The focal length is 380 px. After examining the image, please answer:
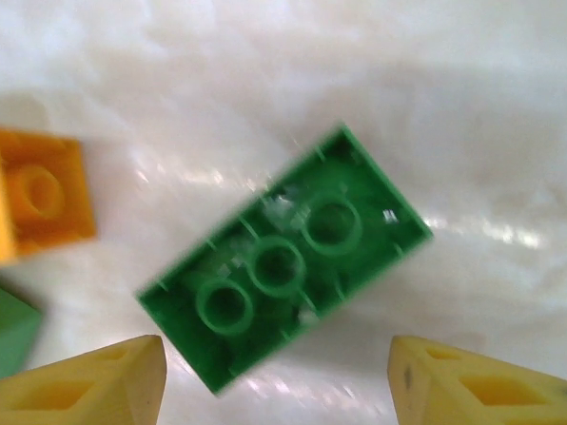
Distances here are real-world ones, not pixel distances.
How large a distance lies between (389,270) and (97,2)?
0.114 meters

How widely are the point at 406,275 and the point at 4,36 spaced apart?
139 millimetres

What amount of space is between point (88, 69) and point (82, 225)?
47 mm

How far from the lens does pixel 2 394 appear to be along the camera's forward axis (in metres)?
0.062

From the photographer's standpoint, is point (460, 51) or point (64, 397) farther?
point (460, 51)

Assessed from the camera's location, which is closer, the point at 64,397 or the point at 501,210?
the point at 64,397

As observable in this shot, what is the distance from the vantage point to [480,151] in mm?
99

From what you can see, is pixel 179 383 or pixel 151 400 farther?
pixel 179 383

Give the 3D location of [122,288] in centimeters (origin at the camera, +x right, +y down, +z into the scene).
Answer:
(-5.0, 2.4, 11.5)

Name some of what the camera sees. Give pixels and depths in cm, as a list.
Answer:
- orange brick (42,195): 9.6 cm

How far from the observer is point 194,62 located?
106 millimetres

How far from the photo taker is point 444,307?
0.340 ft

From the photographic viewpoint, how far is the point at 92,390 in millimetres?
64

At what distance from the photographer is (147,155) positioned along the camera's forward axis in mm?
110

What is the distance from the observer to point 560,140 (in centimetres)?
9.6

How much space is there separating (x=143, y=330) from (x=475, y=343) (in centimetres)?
9.7

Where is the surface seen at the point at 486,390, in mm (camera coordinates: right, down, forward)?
(39, 34, 72)

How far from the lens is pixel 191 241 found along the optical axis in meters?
0.111
